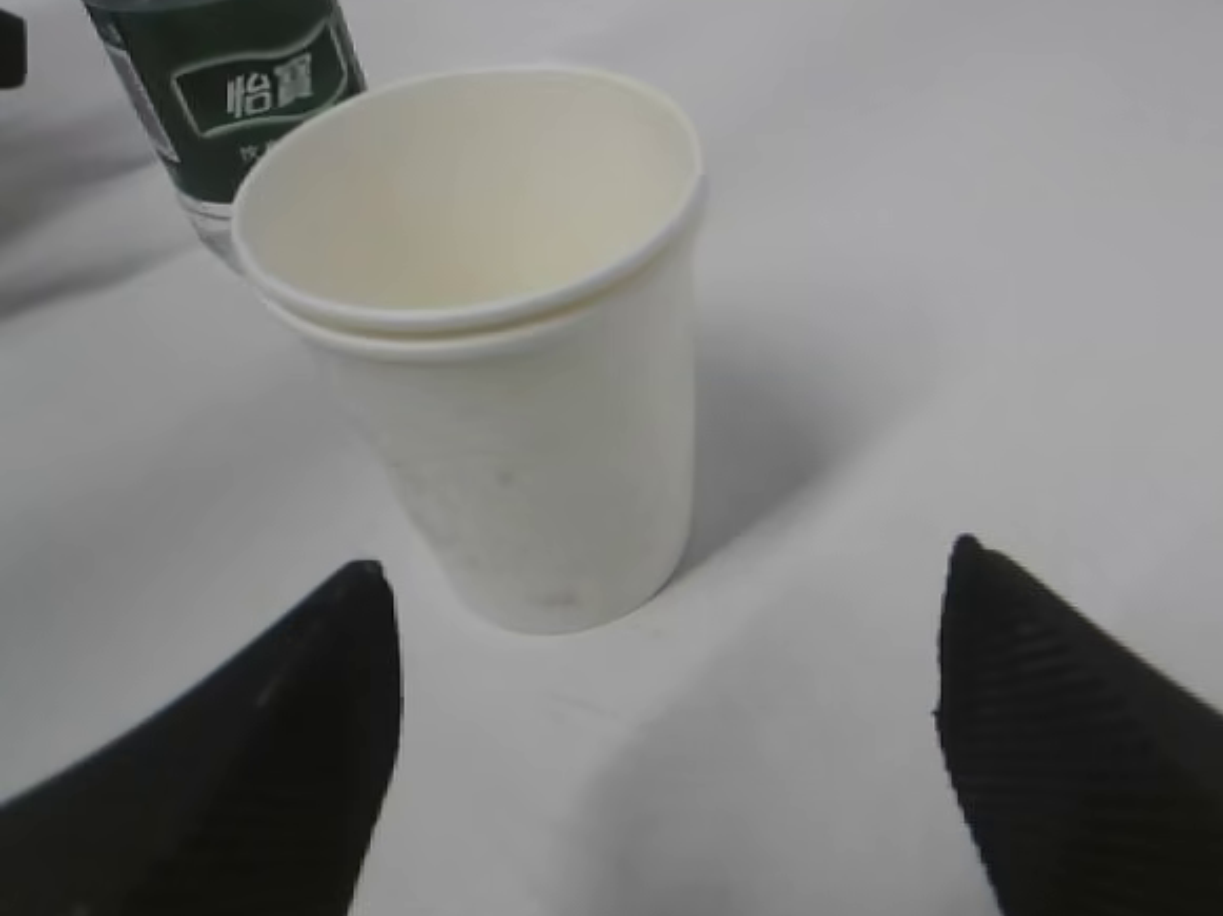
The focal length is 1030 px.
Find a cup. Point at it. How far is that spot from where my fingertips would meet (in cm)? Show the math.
Where the fingertips would meet: pixel (668, 622), depth: about 12.1 cm
Cup: pixel (657, 575), depth: about 20.3 cm
Forward = object depth - fingertip depth = 20.3 - 12.1 = 8.2 cm
Right of the fingertips: about -0.3 cm
Down from the fingertips: about 0.8 cm
Straight-line distance = sqrt(forward^2 + right^2 + down^2) = sqrt(8.2^2 + (-0.3)^2 + 0.8^2) = 8.2 cm
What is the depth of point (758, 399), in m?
0.247
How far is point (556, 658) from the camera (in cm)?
19.9
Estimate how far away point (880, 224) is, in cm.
29.5
